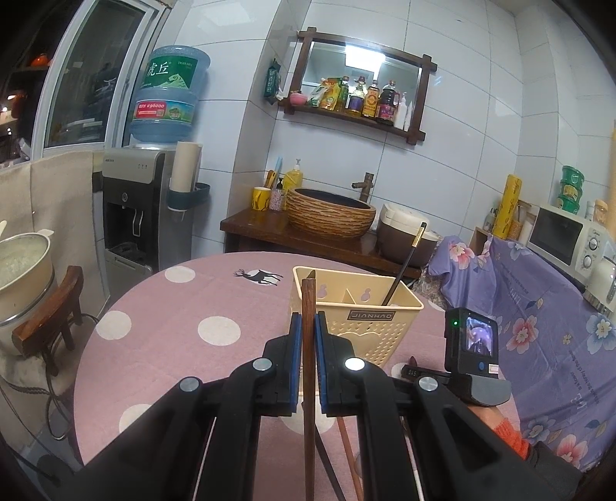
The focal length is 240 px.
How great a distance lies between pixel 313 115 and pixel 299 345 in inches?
49.71

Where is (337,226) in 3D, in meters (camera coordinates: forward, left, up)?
(0.856, -0.104, 0.116)

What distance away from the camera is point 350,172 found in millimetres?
1167

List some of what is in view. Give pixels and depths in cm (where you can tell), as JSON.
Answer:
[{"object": "purple floral cloth", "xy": [539, 308]}, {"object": "woven basin", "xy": [331, 212], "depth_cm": 82.5}, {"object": "black chopstick", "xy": [404, 266]}, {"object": "cream utensil holder", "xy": [370, 328], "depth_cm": 23.3}, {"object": "brown wooden chopstick", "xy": [308, 347], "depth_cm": 11.3}]

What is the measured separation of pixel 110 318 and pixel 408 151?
1353 mm

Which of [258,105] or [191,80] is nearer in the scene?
[191,80]

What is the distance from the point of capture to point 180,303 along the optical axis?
377mm

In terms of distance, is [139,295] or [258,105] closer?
[139,295]

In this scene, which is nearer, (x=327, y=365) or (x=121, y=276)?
(x=327, y=365)

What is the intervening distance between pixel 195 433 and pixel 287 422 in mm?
226

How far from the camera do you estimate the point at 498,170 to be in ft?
3.31

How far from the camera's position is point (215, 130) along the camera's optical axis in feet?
2.58

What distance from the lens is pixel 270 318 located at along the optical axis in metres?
0.41

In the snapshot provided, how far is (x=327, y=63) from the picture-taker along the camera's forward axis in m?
0.95

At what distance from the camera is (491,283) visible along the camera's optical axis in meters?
0.81

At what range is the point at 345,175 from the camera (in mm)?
1178

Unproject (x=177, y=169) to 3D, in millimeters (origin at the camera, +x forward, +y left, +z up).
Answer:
(640, 425, 287)

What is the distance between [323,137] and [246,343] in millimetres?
1103
